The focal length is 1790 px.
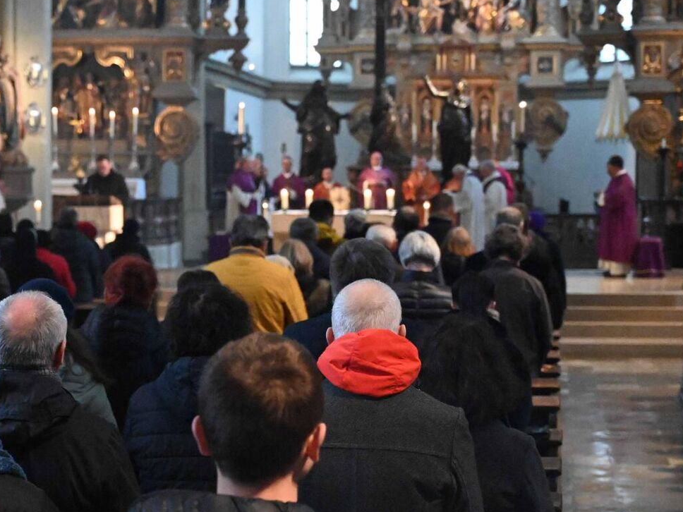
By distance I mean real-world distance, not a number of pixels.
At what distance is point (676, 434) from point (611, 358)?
15.9 ft

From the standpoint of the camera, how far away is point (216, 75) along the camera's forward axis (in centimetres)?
3544

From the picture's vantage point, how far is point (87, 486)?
164 inches

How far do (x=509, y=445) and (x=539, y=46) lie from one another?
31.8 meters

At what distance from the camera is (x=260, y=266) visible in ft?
26.9

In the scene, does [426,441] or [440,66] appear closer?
[426,441]

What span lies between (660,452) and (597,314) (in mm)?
6742

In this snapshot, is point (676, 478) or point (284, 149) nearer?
point (676, 478)

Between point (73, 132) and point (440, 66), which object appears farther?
point (440, 66)

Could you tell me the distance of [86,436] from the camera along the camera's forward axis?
421cm

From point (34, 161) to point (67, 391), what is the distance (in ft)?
59.7

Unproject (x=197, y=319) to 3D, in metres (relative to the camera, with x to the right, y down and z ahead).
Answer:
(-0.41, 0.18, 5.12)

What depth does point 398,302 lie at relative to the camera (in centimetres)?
451

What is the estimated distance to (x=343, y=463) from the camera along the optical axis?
12.6 ft

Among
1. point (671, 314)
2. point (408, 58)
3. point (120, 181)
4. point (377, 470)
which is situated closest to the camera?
point (377, 470)

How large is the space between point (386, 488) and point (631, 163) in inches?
1419

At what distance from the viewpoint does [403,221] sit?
39.6ft

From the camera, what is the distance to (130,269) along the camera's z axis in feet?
22.3

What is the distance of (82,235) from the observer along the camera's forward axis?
509 inches

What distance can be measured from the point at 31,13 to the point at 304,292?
1366 cm

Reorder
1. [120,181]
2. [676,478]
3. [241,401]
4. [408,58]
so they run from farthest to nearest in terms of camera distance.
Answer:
[408,58] → [120,181] → [676,478] → [241,401]

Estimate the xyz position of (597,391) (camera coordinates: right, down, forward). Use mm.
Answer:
(2074, 1103, 14720)

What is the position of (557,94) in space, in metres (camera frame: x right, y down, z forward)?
(4.70, -3.51, 39.30)
